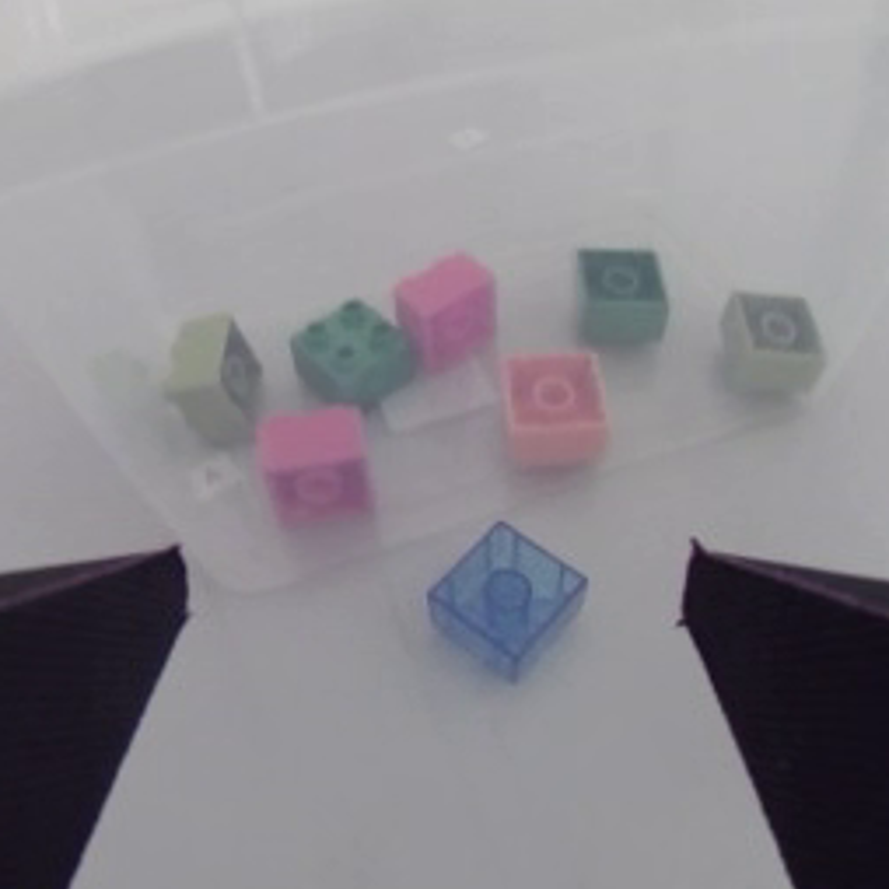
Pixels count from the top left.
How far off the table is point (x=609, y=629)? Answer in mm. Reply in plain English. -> It's 0 mm up.
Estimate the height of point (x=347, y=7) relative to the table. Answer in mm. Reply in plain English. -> Its height is 177 mm.
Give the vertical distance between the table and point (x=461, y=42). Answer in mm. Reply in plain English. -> It's 170 mm up.
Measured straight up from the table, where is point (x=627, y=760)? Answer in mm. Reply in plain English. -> It's 0 mm up.
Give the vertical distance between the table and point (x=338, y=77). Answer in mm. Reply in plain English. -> Its height is 168 mm.
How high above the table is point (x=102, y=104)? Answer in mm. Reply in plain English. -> It's 173 mm up.
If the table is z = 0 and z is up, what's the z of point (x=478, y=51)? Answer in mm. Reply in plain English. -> It's 168 mm up.
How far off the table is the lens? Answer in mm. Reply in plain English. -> The camera is at 216 mm.
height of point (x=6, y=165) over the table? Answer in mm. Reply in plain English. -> Its height is 169 mm.
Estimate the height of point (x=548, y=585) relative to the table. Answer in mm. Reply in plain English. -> It's 23 mm up.
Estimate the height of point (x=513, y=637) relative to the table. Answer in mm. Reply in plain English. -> Its height is 21 mm.
